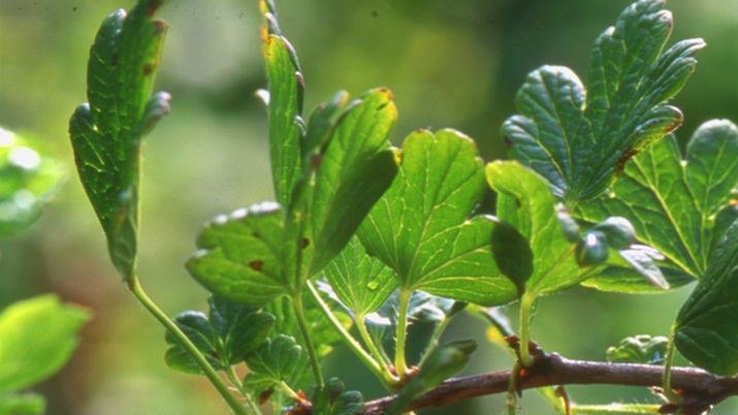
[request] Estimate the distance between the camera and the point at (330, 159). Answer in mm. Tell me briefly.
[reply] About 197 mm from the camera.
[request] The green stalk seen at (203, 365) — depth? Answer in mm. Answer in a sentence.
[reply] I'd estimate 214 mm.
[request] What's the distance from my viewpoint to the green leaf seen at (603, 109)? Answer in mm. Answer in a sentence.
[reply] The depth is 215 mm.
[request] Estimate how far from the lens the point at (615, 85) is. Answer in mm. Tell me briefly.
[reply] Roughly 215 mm.
